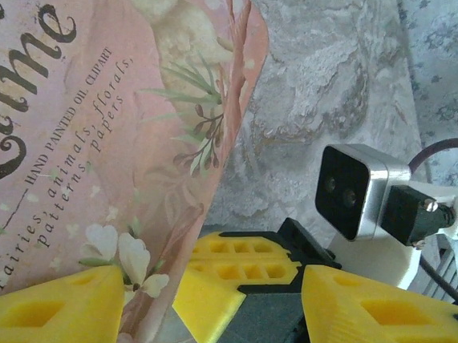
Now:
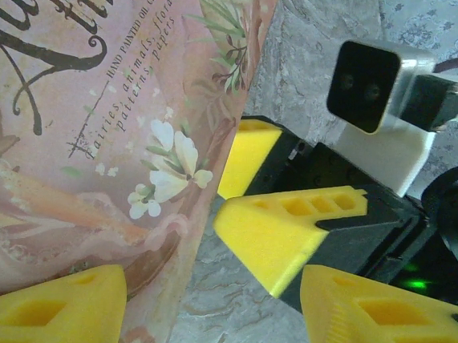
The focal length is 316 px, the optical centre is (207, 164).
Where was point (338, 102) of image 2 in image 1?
moved
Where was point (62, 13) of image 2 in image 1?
moved
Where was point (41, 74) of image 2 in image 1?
out of view
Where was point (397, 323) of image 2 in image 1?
on the gripper
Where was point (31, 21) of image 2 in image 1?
out of view
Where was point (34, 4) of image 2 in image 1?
out of view
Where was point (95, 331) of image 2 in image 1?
on the gripper
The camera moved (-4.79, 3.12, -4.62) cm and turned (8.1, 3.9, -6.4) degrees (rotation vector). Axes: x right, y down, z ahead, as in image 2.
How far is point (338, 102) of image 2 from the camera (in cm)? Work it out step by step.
In image 1: it moved, so can't triangulate
Estimated depth ~ 17.4 cm
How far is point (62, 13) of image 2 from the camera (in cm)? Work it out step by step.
In image 1: it moved, so can't triangulate
Estimated depth ~ 8.9 cm
